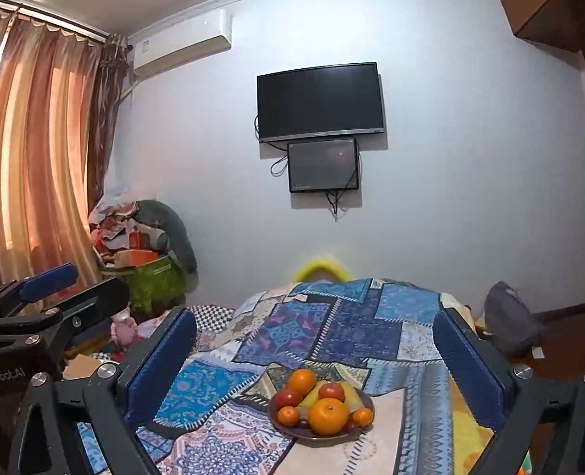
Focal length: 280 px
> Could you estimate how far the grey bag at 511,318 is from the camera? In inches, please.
47.2 in from the camera.
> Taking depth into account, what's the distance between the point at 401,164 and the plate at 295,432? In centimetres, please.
approx 144.9 cm
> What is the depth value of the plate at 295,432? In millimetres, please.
The depth is 389 mm.
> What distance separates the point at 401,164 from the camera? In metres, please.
It's roughly 1.480 m from the lens.
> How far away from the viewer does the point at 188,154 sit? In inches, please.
Around 70.7 in.
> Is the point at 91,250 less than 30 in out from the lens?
No
